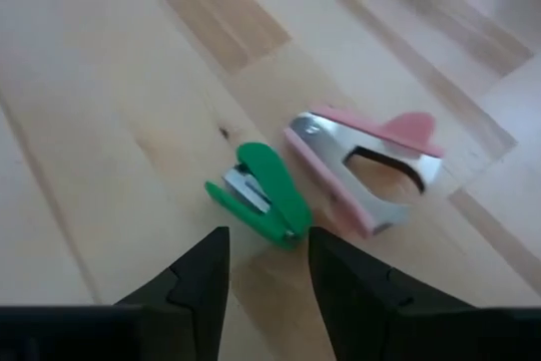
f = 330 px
Operator: whats the distance to the small green stapler at <259, 193> from the gripper fingers
A: 3.6 cm B: 14.9 cm C: 7.4 cm D: 1.8 cm
Robot: D
Operator: fingertips to the pink stapler remover at <343, 157>, full move in tool frame pls
A: left by 2.7 cm; down by 2.4 cm; forward by 1.8 cm B: right by 2.7 cm; up by 2.4 cm; forward by 1.8 cm C: left by 2.7 cm; up by 2.4 cm; forward by 1.8 cm D: right by 2.7 cm; down by 2.4 cm; forward by 1.8 cm
Robot: B
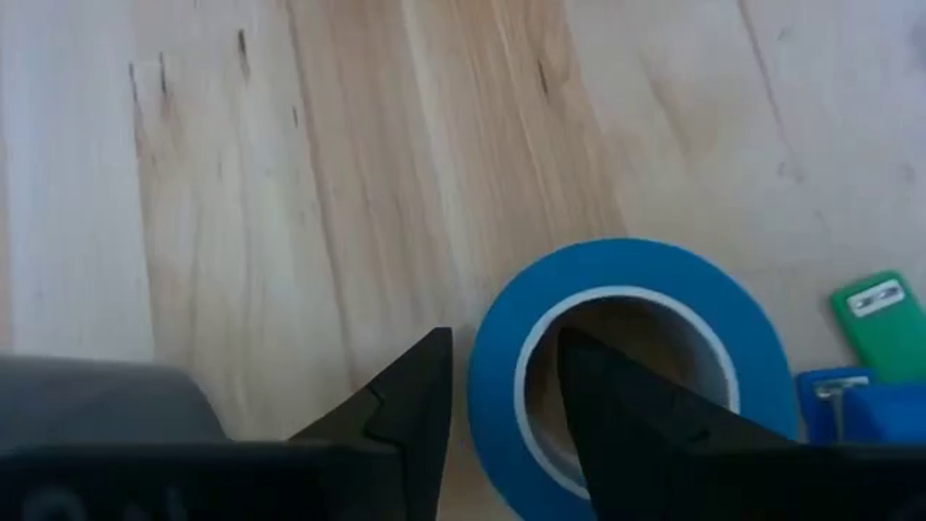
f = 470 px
Operator: whats the distance to the blue tape roll at <637, 282> from the gripper fingers
A: 3.2 cm B: 6.9 cm
Robot: A
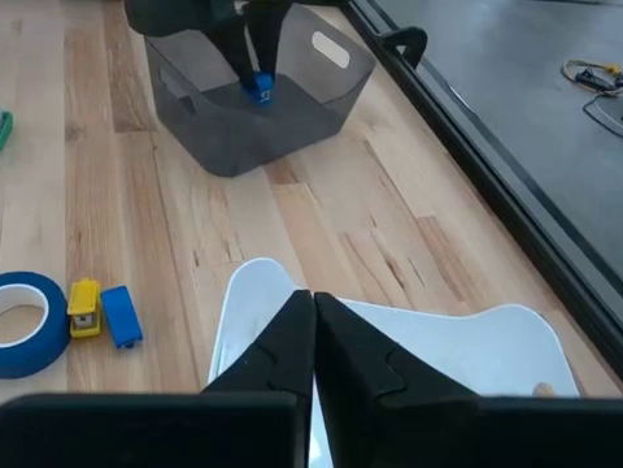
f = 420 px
Operator: whats the distance to the glossy white tray at <467, 345> from the gripper fingers
A: 10.4 cm B: 44.7 cm C: 5.0 cm D: 21.6 cm
Robot: D
